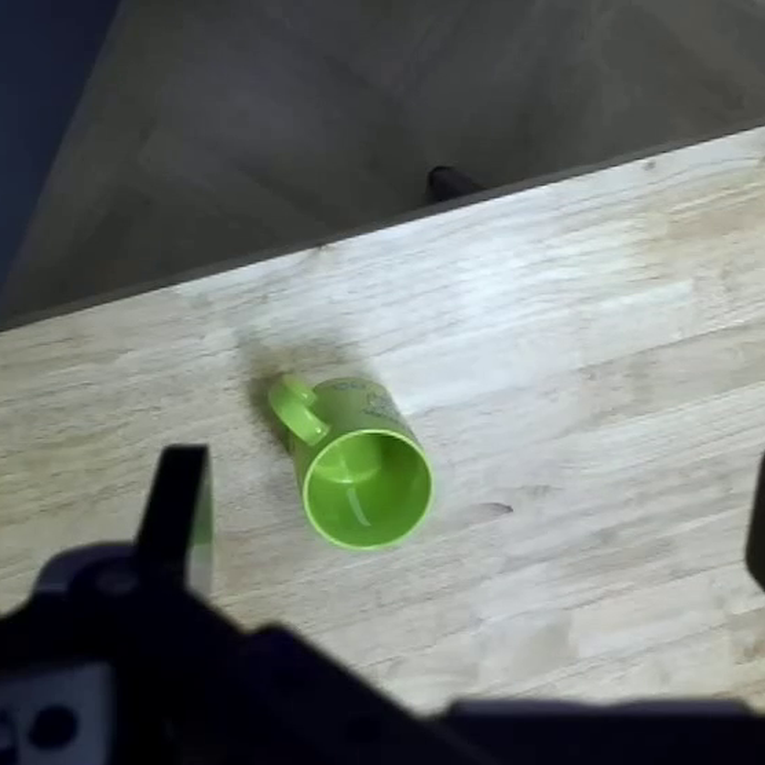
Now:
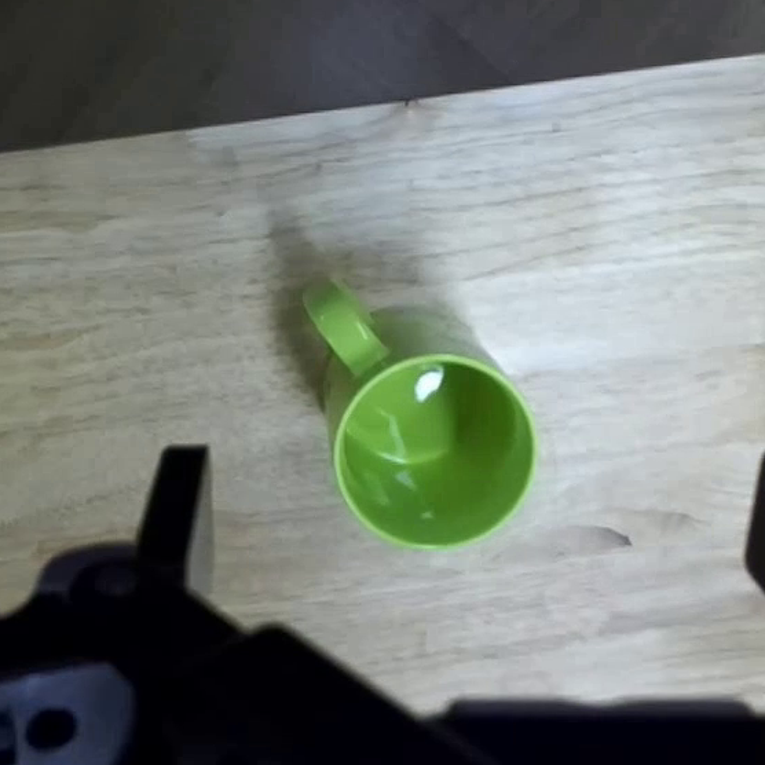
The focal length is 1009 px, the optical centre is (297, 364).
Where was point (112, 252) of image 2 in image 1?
[130, 373]
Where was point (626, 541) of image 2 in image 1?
[510, 509]
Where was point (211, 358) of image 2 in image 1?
[208, 432]
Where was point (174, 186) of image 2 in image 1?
[167, 323]
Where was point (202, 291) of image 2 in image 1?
[196, 389]
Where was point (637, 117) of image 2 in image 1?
[477, 234]
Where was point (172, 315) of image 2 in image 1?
[177, 408]
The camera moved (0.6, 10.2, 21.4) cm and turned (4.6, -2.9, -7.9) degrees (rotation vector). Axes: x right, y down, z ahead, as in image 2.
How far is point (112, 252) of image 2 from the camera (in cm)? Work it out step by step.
Match in image 1: (130, 373)
Lens distortion: small
Without the rotation = (130, 373) rotated by (-4.6, 2.9, 7.9) degrees = (176, 434)
Shift in y = 434 - 252 = 182 px
Pixels from centre = 434 - 364 = 70 px
Depth = (focal length × move down - pixels from centre × move ahead) / shift = (1009 × 10.2 - 70 × 21.4) / 182 = (10291.8 - 1498) / 182 = 8793.8 / 182 = 48.3 cm
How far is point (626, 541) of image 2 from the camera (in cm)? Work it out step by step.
Match in image 1: (510, 509)
Lens distortion: small
Without the rotation = (510, 509) rotated by (-4.6, 2.9, 7.9) degrees = (539, 627)
Shift in x = 539 - 626 = -87 px
Pixels from centre = 539 - 297 = 242 px
Depth = (focal length × move right - pixels from centre × move ahead) / shift = (1009 × 0.6 - 242 × 21.4) / (-87) = (605.4 - 5178.8) / (-87) = -4573.4 / (-87) = 52.6 cm
